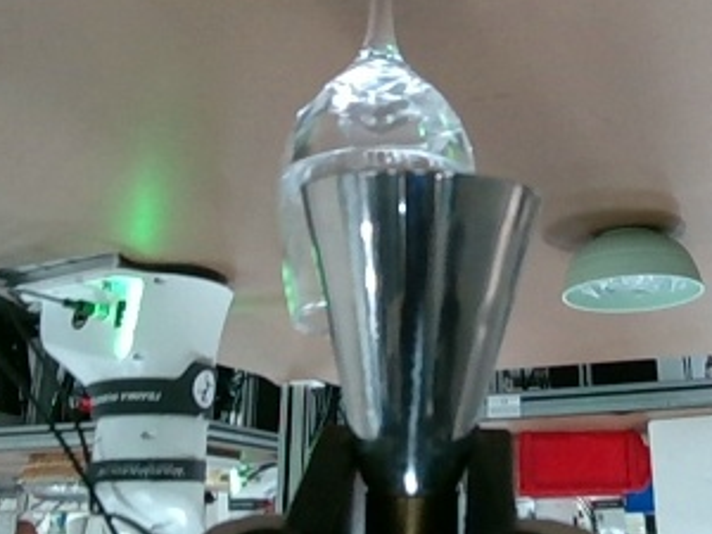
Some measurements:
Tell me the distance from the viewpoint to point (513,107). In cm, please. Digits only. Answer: 60.7
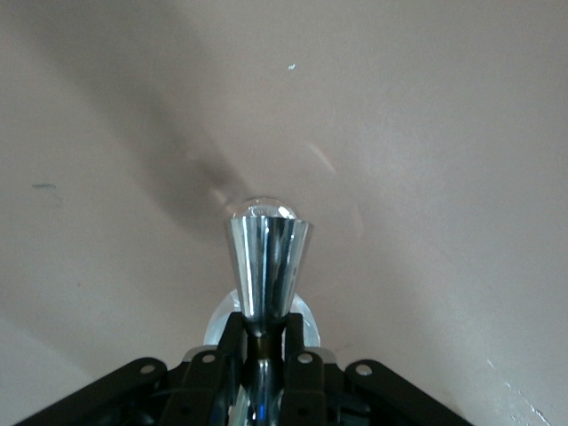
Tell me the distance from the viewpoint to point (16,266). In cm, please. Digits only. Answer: 35.8
